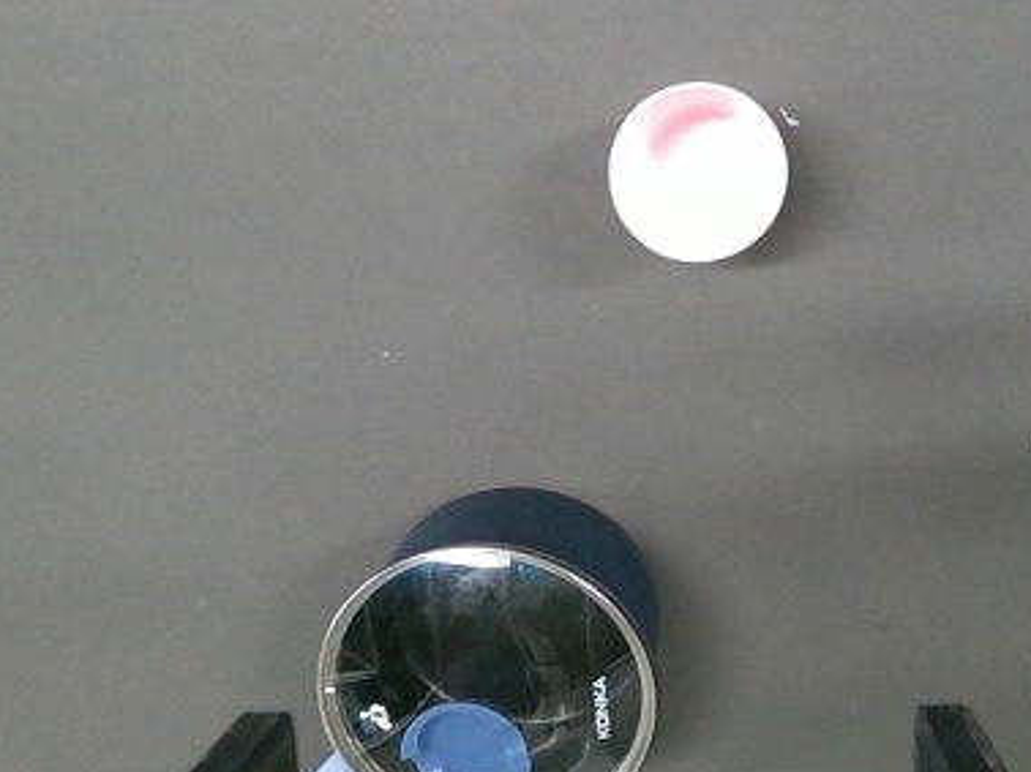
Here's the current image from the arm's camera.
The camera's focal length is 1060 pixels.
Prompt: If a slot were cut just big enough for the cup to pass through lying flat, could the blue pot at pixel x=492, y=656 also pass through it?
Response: No.

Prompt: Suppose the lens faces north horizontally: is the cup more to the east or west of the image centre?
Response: East.

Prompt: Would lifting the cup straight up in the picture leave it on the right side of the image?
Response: Yes.

